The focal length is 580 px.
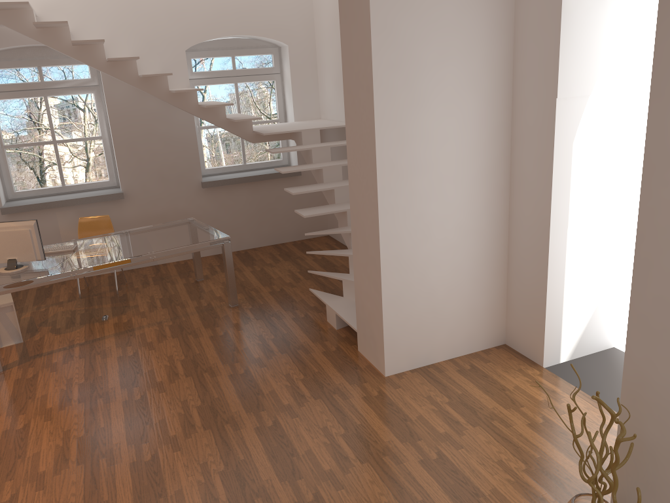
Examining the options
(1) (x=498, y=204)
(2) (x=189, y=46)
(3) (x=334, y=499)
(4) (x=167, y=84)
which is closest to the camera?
(3) (x=334, y=499)

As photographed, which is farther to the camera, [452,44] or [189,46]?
[189,46]

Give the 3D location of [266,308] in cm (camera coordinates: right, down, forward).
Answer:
(-69, 57, 589)

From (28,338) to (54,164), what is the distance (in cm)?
395

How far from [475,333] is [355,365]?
1.00 metres

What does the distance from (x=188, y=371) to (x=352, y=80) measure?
2.62 m

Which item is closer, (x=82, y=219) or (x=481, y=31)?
(x=481, y=31)

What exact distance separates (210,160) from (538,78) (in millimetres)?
6533

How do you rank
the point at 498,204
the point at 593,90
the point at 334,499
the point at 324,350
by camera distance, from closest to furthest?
1. the point at 334,499
2. the point at 593,90
3. the point at 498,204
4. the point at 324,350

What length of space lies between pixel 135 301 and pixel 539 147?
14.5 ft

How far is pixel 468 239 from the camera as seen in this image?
4411 mm

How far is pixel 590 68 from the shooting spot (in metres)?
3.87

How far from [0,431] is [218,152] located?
6190 millimetres

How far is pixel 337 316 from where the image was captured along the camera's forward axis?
208 inches

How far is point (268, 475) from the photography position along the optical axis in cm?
344

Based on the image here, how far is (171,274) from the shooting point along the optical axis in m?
7.11

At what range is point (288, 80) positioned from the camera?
7646 mm

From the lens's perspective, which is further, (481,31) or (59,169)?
(59,169)

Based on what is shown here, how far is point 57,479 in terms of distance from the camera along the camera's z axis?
3.53m

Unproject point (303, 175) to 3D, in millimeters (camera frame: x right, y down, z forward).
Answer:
(-427, -1038, 7968)

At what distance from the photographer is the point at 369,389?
14.1 ft

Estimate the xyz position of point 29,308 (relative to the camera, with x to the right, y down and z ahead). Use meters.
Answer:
(-3.33, 0.62, 6.31)

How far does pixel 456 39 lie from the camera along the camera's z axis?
3946 mm
